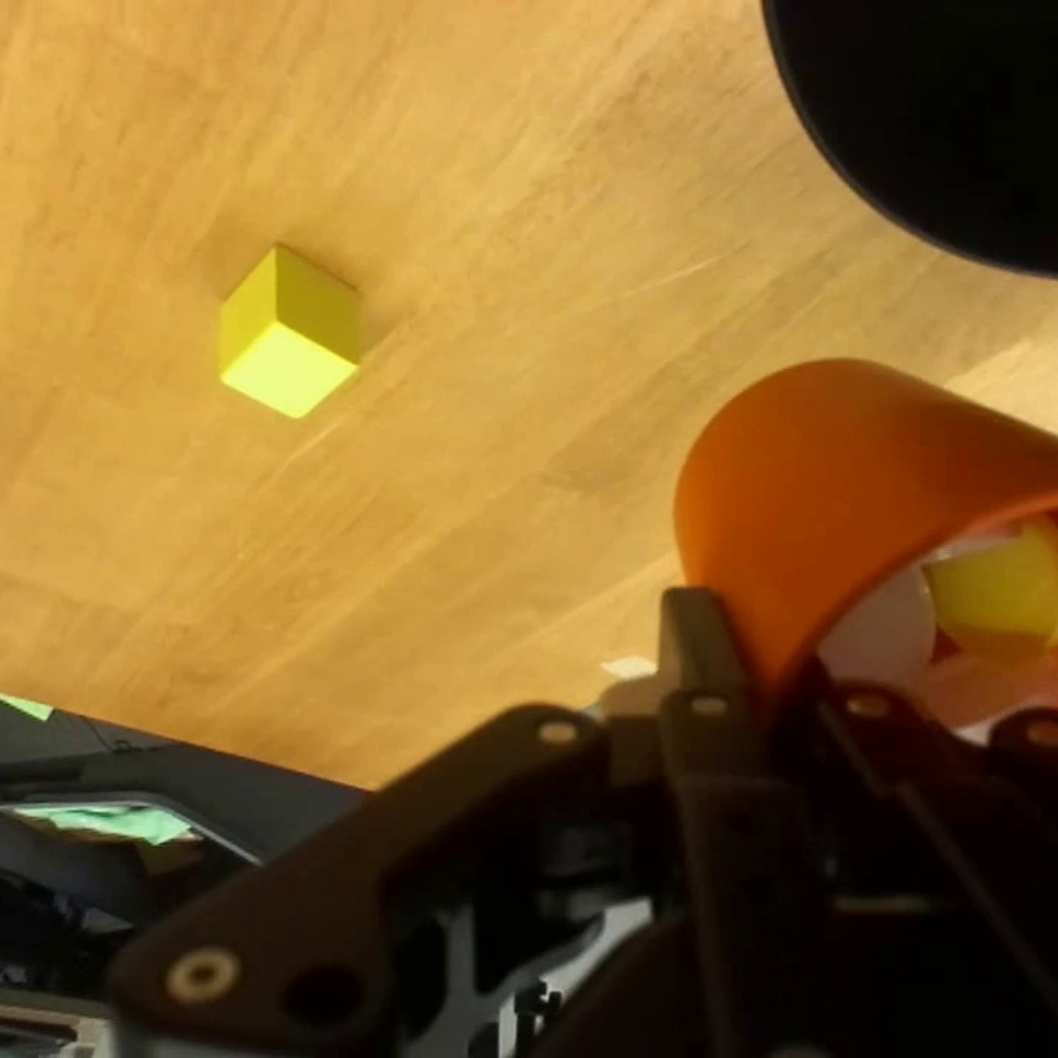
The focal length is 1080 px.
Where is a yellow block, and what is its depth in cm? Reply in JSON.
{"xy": [288, 313], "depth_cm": 30.6}
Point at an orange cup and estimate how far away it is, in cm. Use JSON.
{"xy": [850, 468], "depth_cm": 15.5}
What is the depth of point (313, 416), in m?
0.38
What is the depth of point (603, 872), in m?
0.12
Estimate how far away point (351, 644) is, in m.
0.54
